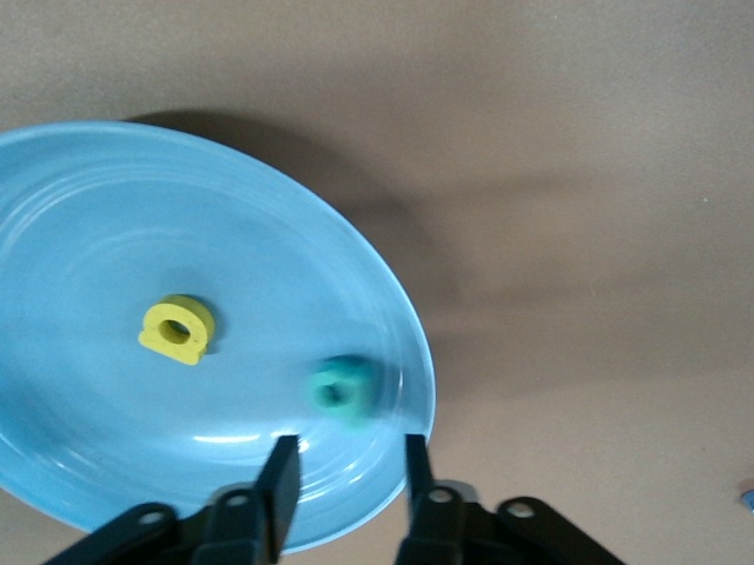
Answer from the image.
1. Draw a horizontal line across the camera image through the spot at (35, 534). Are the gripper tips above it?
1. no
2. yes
2.
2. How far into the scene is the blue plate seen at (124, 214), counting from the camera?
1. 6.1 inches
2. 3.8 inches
1.
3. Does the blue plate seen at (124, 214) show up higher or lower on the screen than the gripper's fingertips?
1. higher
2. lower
1.
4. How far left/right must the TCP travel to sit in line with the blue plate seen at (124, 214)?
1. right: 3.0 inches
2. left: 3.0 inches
2.
